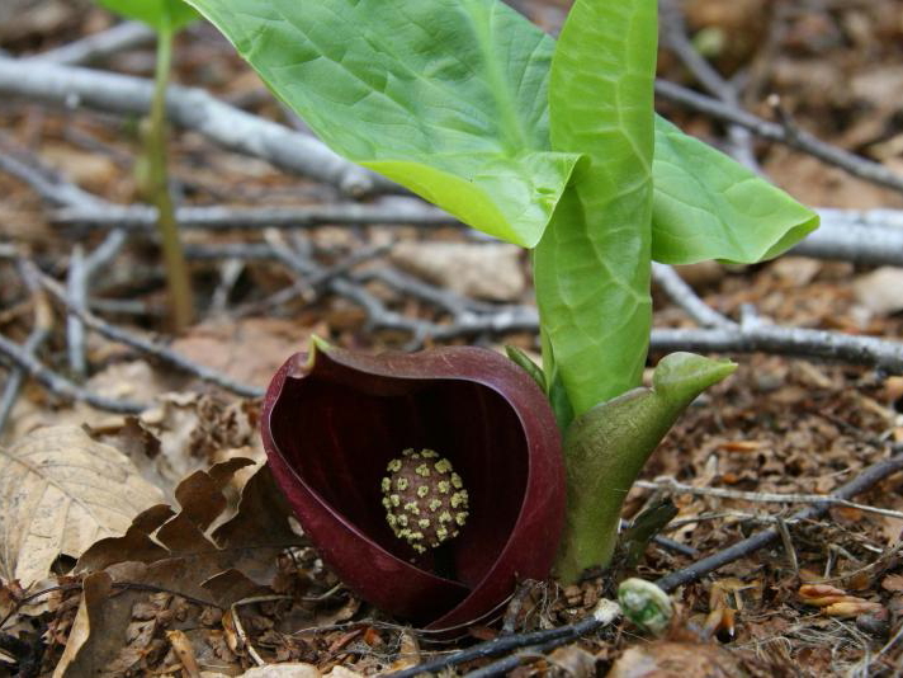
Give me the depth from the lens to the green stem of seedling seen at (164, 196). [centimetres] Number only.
39.9
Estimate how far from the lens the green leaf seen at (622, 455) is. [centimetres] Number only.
24.6
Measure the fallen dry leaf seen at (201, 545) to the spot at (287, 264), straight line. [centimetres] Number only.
18.8
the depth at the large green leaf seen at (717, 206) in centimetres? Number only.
25.1
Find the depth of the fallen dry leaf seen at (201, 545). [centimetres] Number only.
26.2
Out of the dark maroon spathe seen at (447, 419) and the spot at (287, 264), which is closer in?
dark maroon spathe seen at (447, 419)
